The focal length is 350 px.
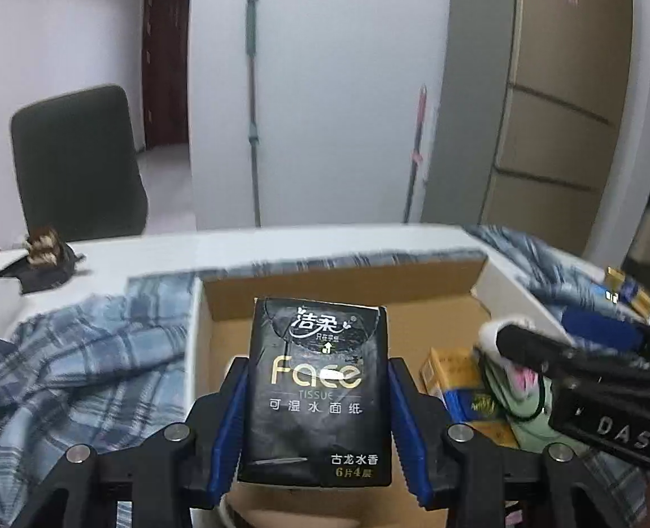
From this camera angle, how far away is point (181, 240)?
364mm

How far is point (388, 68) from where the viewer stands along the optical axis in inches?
44.84

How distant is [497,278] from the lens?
0.885ft

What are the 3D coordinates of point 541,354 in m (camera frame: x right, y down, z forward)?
(0.096, 0.039, 0.128)

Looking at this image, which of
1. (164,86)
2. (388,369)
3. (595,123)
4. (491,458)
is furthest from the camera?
(164,86)

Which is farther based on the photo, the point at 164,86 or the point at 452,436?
the point at 164,86

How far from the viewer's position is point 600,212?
1.084 metres

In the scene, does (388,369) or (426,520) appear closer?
(388,369)

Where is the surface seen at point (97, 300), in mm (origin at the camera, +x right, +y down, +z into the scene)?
(-186, 28, 239)

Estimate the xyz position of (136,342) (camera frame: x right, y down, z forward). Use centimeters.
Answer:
(-12.7, 5.2, 20.5)

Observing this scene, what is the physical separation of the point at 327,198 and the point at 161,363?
124.0 centimetres

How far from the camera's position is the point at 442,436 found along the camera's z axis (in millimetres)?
72

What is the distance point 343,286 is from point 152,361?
0.148 m

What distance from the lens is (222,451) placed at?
7.0cm

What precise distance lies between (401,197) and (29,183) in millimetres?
1364

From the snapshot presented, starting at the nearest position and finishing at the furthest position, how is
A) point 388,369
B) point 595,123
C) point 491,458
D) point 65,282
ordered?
point 491,458, point 388,369, point 65,282, point 595,123

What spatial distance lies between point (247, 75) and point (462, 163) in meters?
0.813

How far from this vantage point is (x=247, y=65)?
1.080 m

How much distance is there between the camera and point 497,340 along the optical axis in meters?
0.160

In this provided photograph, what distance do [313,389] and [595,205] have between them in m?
1.327

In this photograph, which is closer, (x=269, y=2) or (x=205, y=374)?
(x=205, y=374)

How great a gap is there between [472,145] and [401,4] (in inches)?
23.99

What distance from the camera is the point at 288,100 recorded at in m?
1.171
